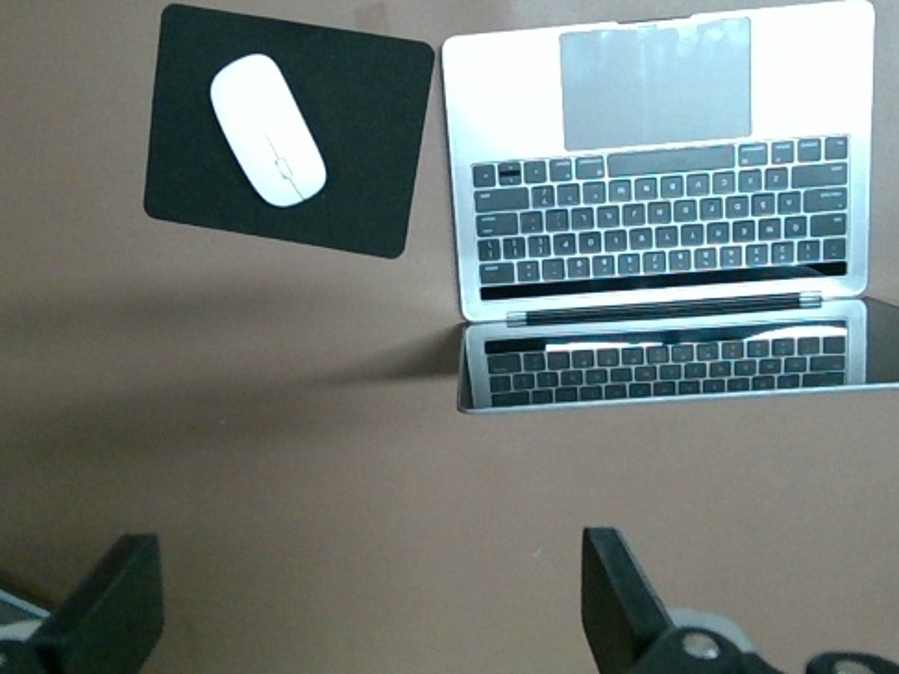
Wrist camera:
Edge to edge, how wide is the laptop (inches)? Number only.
11.8
